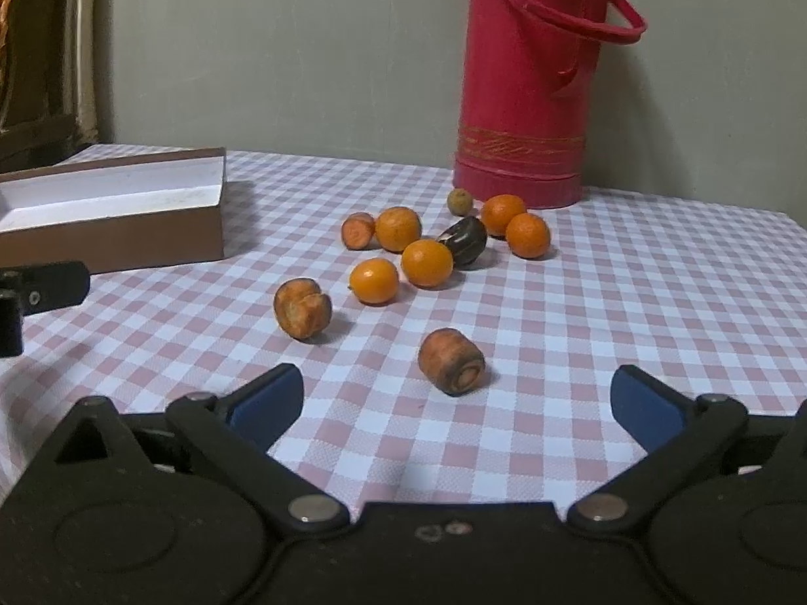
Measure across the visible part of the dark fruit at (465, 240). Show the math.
Real size ~ 3.2 cm
Endpoints: (455, 224), (477, 259)
Size in the image = sqrt((477 - 455)**2 + (259 - 224)**2) = 41 px
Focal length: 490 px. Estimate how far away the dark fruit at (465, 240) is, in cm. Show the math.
Distance from the camera = focal length * real size / size in the image = 490 * 3.2 / 41 = 38.2 cm
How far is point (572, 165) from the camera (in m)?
0.524
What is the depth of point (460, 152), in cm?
54.9
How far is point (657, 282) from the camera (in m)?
0.381
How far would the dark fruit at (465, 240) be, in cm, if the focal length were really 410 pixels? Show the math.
Distance from the camera = focal length * real size / size in the image = 410 * 3.2 / 41 = 32.0 cm
